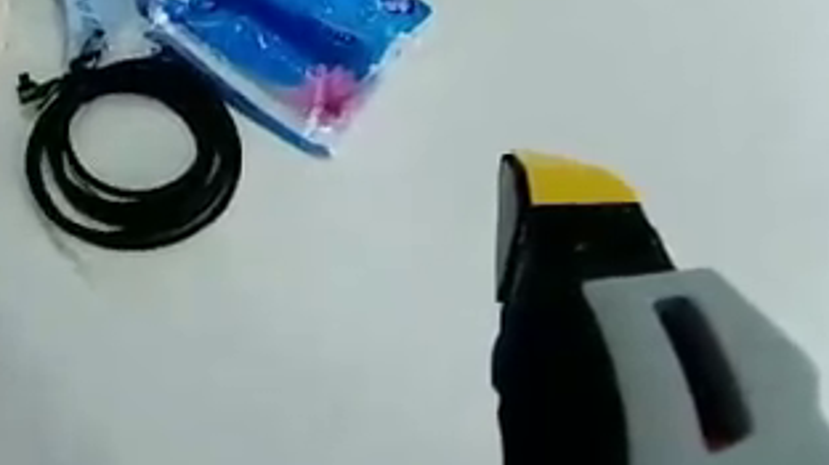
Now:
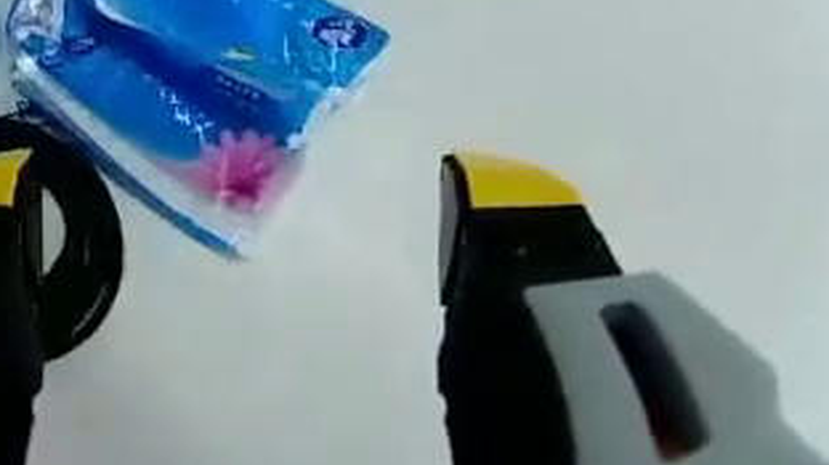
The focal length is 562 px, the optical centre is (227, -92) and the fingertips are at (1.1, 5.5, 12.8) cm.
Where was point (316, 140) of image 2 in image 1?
[387, 74]
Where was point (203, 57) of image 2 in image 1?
[308, 11]
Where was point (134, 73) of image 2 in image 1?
[248, 26]
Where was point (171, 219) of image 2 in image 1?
[276, 130]
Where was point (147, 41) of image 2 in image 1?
[263, 1]
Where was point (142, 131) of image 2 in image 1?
[256, 67]
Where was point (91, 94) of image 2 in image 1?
[217, 40]
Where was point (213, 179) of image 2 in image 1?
[310, 99]
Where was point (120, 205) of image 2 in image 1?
[238, 122]
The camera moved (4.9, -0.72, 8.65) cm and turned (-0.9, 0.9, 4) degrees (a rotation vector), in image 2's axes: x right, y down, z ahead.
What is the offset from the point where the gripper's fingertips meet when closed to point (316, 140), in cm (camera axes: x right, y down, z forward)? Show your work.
In image 1: (387, 74)
Lens distortion: large, but it mostly cancels out here
With the camera's turn undone = (387, 74) rotated by (0.9, -0.9, -4) degrees = (388, 53)
Disparity in y = 53 - 140 = -87 px
Pixels from centre = 53 - (-92) = 145 px
Depth = (focal length * move down - pixels from centre * move ahead) / disparity = (562 * (-0.72) - 145 * 8.65) / (-87) = (-404.64 - 1254.25) / (-87) = -1658.89 / (-87) = 19.1 cm
Right of the camera ~ 3.3 cm
Down from the camera ~ 8.5 cm
Offset = (right, down, depth) - fingertips = (3.3, 8.5, 19.1) - (1.1, 5.5, 12.8) = (2.2, 3.0, 6.3) cm
Between the fingers? no
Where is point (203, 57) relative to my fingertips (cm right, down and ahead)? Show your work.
In image 1: (308, 11)
Lens distortion: small
With the camera's turn undone = (308, 11) rotated by (0.9, -0.9, -4) degrees = (305, -4)
Disparity in x = 305 - 203 = 102 px
Pixels from centre = 305 - 227 = 78 px
Depth = (focal length * move right - pixels from centre * move ahead) / disparity = (562 * 4.9 - 78 * 8.65) / 102 = (2753.8 - 674.7) / 102 = 2079.1 / 102 = 20.4 cm
Right of the camera = (x - centre x) * depth / focal length = (203 - 227) * 20.4 / 562 = -0.9 cm
Down from the camera = (y - centre y) * depth / focal length = (57 - (-92)) * 20.4 / 562 = 5.4 cm
Offset = (right, down, depth) - fingertips = (-0.9, 5.4, 20.4) - (1.1, 5.5, 12.8) = (-2.0, -0.1, 7.6) cm
Between the fingers? no
